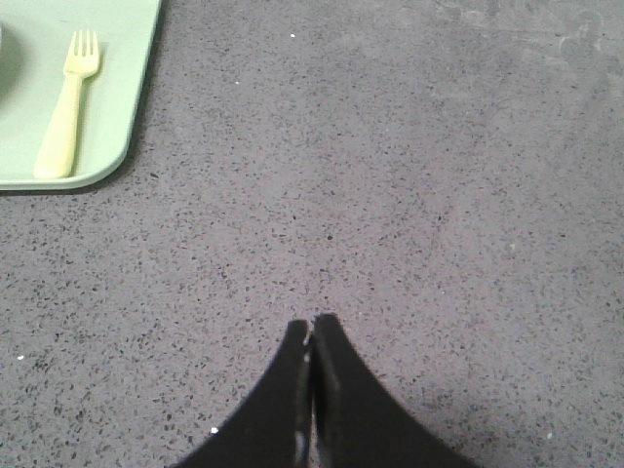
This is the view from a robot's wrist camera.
Q1. How far off is the surface at (419, 62) from whoever took this picture?
Options: 41.1 cm | 75.9 cm
A1. 41.1 cm

Q2. I want to know how far the surface at (127, 329) is from the camera.
Options: 47.3 cm | 25.3 cm
A2. 25.3 cm

Q3. What's the distance from my viewpoint to the surface at (554, 37)?
Options: 94.6 cm | 201.7 cm | 44.4 cm
A3. 44.4 cm

